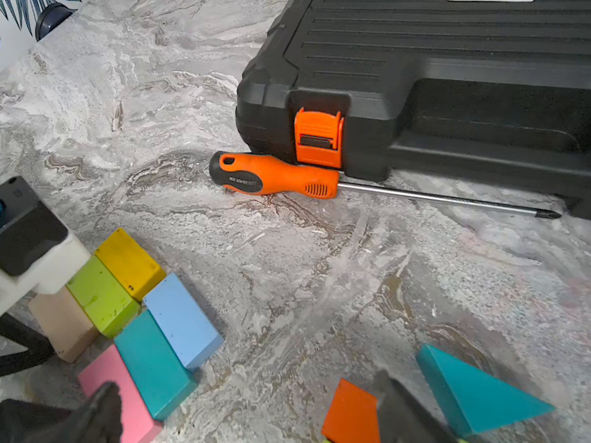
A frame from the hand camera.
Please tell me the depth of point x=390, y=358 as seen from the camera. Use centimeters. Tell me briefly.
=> That's 22.2 cm.
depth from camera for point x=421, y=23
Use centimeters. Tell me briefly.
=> Looks like 27.5 cm.
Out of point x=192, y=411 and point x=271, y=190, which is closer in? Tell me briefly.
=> Point x=192, y=411, it seems.
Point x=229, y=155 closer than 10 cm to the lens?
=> No
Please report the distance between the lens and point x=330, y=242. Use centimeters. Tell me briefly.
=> I'd estimate 26.8 cm.
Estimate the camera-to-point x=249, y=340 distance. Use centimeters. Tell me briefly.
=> The camera is 23.4 cm from point x=249, y=340.
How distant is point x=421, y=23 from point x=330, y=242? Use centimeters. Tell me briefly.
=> My estimate is 17.4 cm.
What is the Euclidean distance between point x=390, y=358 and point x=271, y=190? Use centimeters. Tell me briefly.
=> Looks like 14.1 cm.
